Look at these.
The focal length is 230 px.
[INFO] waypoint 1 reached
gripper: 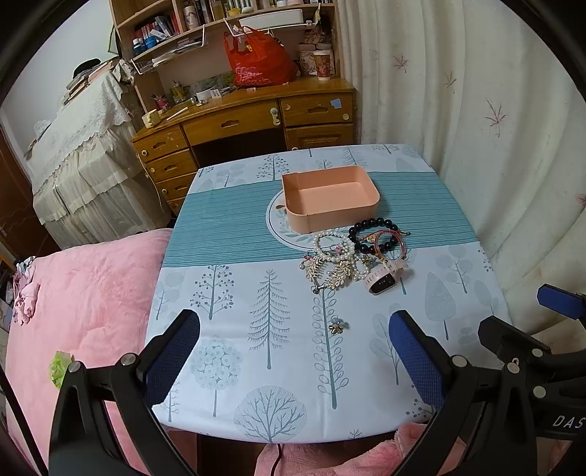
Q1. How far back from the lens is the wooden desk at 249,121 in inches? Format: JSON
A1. {"estimate_in": 36.3}

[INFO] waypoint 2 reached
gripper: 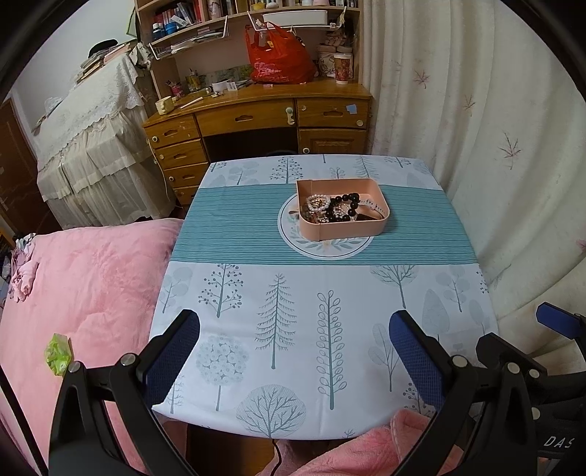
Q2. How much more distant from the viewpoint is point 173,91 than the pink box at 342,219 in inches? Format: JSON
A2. {"estimate_in": 24.6}

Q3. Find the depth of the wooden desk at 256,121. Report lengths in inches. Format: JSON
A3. {"estimate_in": 36.8}

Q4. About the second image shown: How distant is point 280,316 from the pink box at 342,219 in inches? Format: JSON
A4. {"estimate_in": 8.2}

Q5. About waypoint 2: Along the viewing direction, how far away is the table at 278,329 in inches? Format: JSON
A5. {"estimate_in": 13.3}

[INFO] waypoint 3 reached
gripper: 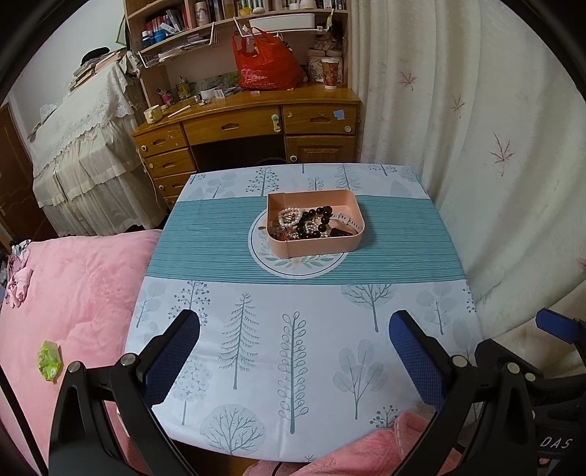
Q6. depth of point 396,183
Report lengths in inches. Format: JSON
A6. {"estimate_in": 20.6}

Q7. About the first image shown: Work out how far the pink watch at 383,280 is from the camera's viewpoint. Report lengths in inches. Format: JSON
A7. {"estimate_in": 12.9}

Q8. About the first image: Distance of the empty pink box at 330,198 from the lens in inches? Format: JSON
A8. {"estimate_in": 18.2}

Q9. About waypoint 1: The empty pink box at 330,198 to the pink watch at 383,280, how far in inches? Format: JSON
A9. {"estimate_in": 8.4}

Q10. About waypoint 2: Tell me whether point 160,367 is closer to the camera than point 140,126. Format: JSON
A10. {"estimate": true}

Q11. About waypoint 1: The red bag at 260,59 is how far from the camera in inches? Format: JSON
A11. {"estimate_in": 29.9}

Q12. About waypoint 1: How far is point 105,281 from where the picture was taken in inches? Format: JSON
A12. {"estimate_in": 22.9}

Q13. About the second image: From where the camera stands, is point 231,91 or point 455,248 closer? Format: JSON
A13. {"estimate": "point 455,248"}

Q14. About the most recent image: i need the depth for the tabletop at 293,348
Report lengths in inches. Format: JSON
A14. {"estimate_in": 12.4}

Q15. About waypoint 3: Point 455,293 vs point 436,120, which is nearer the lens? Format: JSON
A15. {"estimate": "point 455,293"}

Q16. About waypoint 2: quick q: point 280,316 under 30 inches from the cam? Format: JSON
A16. {"estimate": true}

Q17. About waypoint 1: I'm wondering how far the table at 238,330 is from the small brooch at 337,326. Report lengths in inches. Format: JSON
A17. {"estimate_in": 5.9}

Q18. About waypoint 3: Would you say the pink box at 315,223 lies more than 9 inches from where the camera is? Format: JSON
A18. {"estimate": true}

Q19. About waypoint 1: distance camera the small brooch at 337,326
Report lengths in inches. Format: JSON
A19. {"estimate_in": 12.0}

